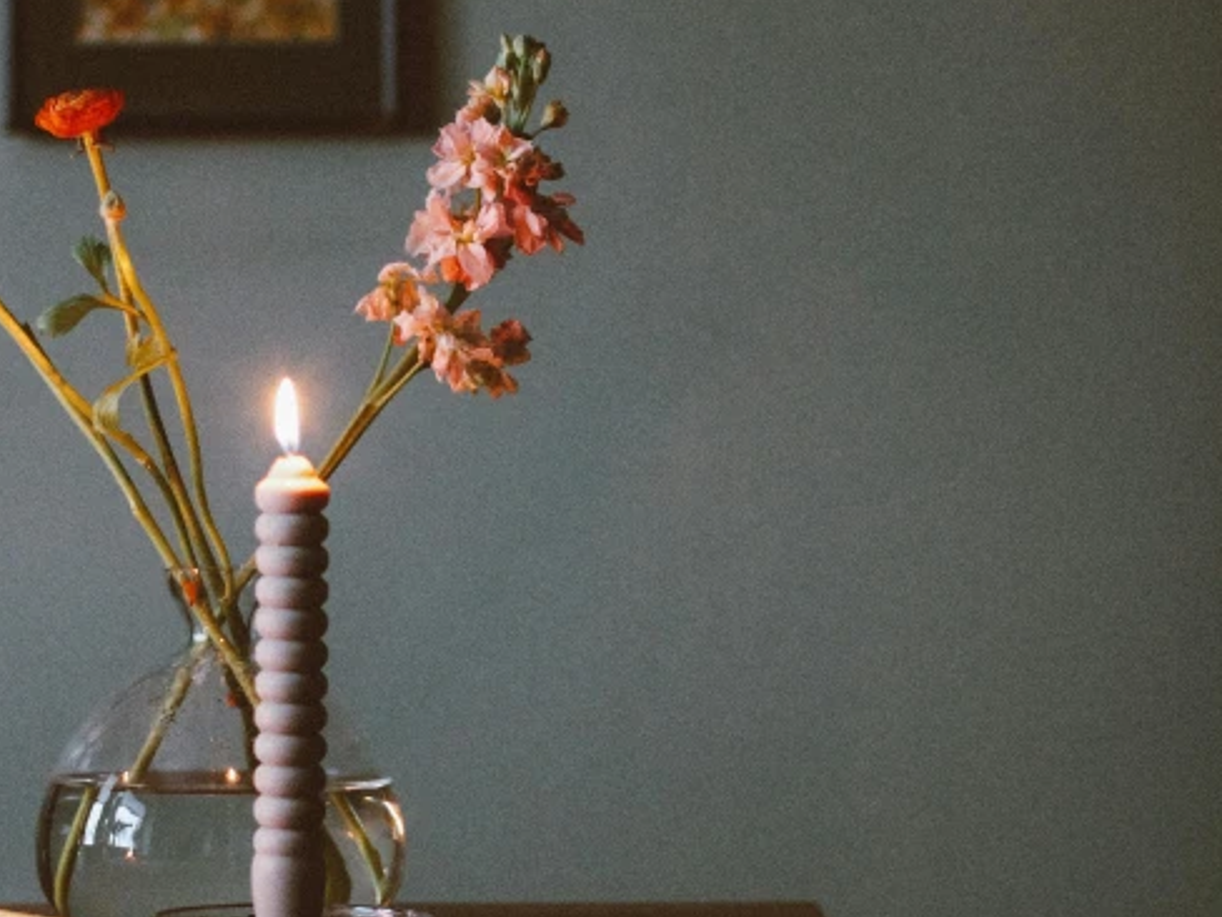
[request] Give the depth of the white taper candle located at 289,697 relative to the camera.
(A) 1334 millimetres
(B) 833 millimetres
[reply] (A)
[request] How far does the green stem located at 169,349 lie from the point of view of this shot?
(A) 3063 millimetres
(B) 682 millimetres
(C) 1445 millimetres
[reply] (C)
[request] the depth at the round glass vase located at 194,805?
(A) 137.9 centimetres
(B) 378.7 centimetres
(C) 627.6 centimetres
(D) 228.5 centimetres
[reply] (A)
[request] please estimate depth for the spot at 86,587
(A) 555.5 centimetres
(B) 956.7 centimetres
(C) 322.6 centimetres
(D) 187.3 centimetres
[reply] (D)
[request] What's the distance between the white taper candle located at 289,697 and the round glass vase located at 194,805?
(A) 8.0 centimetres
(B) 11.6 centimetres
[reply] (A)
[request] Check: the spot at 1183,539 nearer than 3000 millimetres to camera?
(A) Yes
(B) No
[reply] (A)
